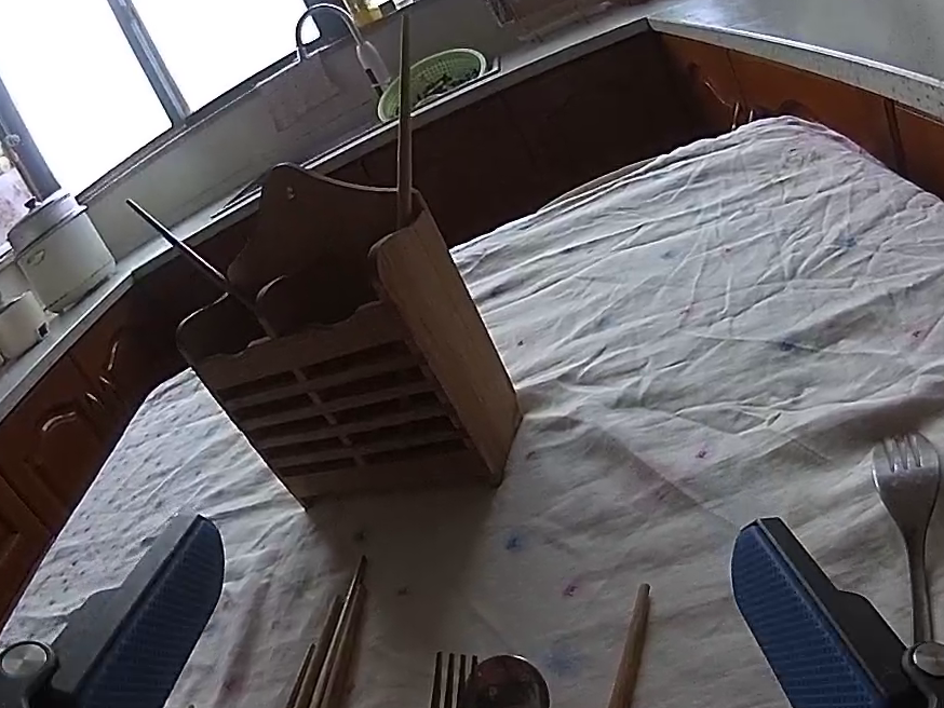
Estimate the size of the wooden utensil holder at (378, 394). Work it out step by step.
True size ≈ 18.4 cm
Opposite edges: (263, 193), (405, 486)
Size in pixels = √((405 − 263)² + (486 − 193)²) = 326 px
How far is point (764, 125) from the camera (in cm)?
57.5
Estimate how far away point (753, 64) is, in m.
0.806
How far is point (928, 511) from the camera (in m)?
0.192
